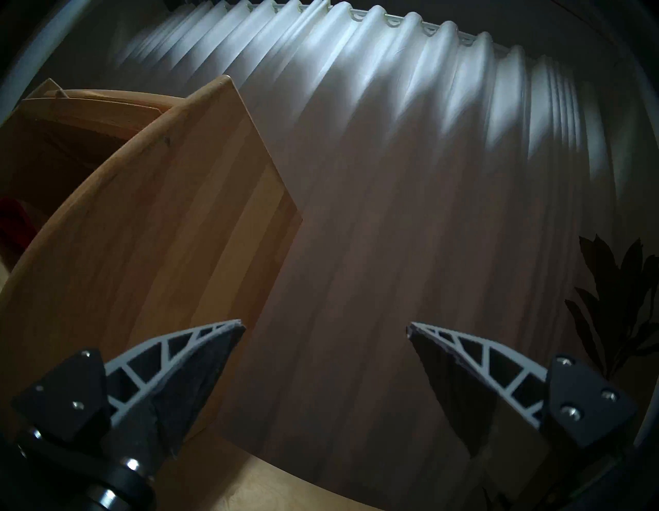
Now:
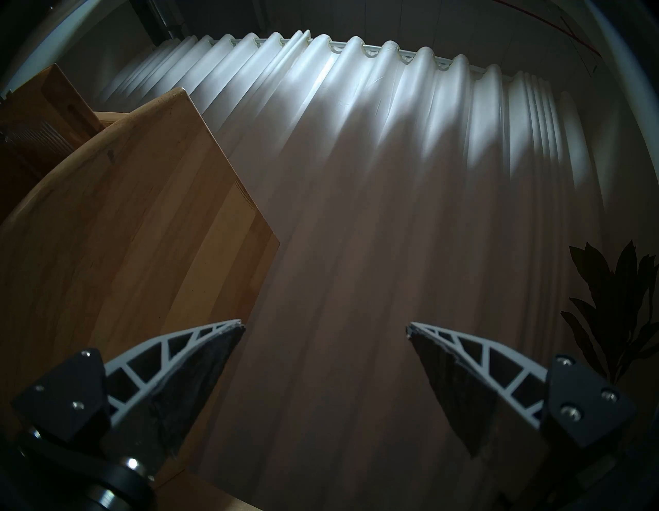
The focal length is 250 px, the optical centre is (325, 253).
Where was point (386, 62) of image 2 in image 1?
[408, 34]
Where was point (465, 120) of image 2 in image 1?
[486, 99]
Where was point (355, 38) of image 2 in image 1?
[377, 7]
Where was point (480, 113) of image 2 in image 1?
[502, 93]
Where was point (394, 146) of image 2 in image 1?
[413, 120]
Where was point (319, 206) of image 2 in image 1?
[334, 179]
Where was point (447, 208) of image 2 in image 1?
[462, 188]
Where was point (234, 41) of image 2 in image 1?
[251, 6]
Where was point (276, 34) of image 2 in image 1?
[295, 0]
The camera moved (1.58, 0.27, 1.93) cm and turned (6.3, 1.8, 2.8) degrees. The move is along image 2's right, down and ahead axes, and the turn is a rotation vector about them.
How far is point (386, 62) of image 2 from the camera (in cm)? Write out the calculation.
In image 1: (408, 34)
Lens distortion: too large to triangulate
Depth by eye ≈ 141.5 cm
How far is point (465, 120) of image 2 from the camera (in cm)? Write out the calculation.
In image 1: (486, 99)
Lens distortion: too large to triangulate
Depth by eye ≈ 120.5 cm
